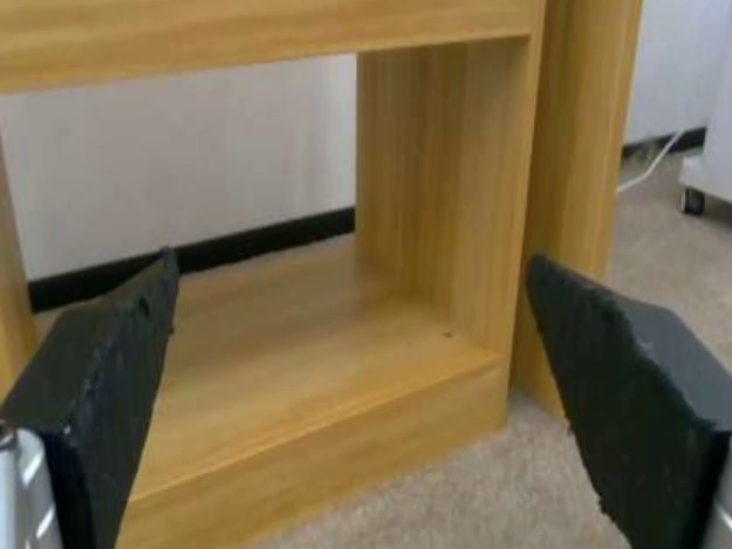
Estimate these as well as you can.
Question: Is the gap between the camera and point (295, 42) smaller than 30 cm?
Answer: No

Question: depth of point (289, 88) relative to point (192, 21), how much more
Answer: Roughly 74.3 cm

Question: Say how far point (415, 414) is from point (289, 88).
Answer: Roughly 68.7 cm

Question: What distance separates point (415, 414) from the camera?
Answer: Roughly 70.9 cm

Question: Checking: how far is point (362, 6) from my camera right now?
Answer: Roughly 53.2 cm

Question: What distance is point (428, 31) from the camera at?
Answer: Roughly 57.6 cm

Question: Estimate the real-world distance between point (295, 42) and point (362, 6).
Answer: Roughly 7.1 cm

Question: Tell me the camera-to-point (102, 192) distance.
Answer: Roughly 105.4 cm

